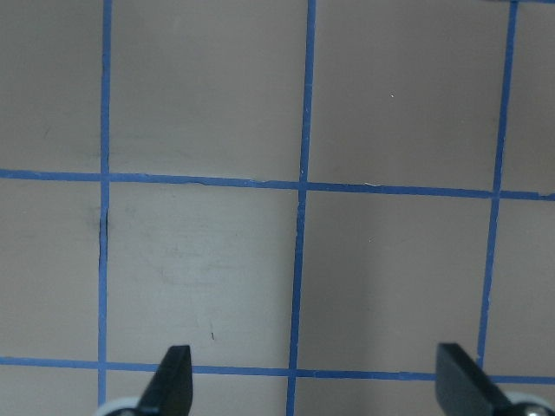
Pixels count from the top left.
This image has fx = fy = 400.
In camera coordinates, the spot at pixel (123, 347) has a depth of 50.5 cm.
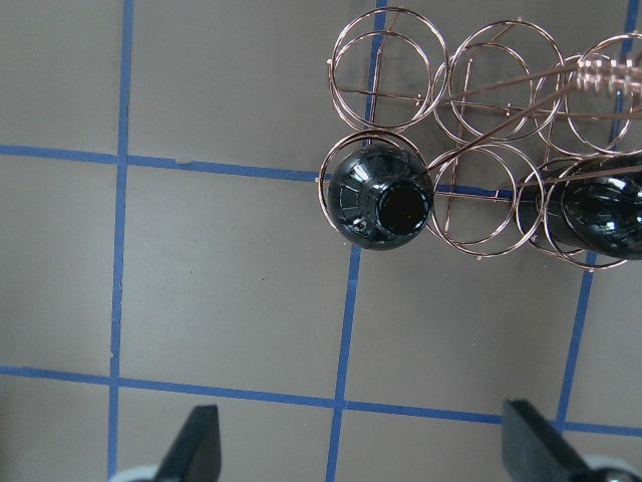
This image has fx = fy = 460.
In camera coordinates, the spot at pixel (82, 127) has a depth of 46.4 cm.
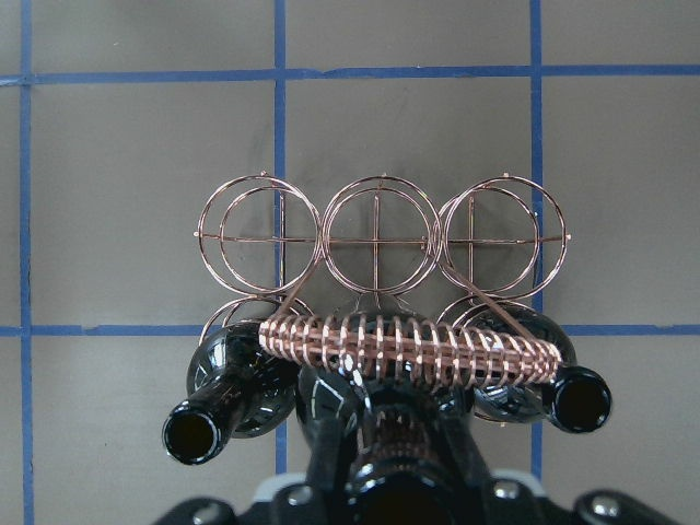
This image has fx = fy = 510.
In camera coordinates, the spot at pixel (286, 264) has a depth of 47.4 cm.
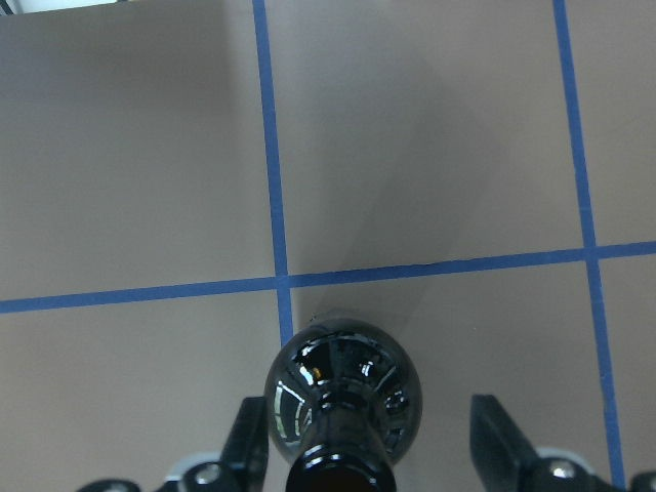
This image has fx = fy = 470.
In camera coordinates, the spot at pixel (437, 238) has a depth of 37.0 cm.
